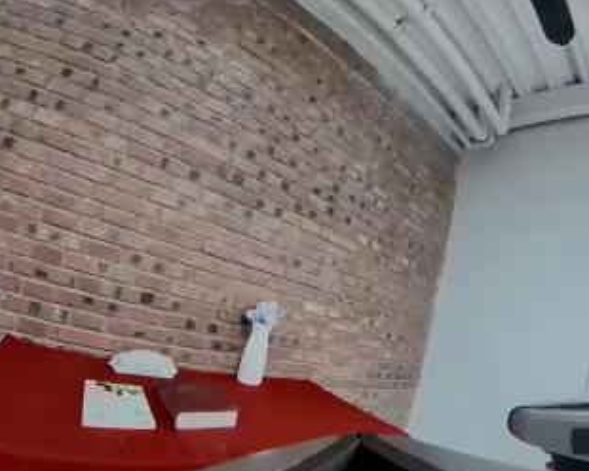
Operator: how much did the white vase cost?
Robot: can't tell from the photo
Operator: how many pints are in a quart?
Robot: 2 pints
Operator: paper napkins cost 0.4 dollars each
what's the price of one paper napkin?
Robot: one paper napkin costs 0.4 dollars.
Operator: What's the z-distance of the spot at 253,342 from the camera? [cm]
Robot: about 104.0 cm
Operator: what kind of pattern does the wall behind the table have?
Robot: rows of bricks with scattered dark ones
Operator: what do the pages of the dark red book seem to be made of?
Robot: they look like they're made of paper.
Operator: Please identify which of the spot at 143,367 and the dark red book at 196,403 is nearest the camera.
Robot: the dark red book
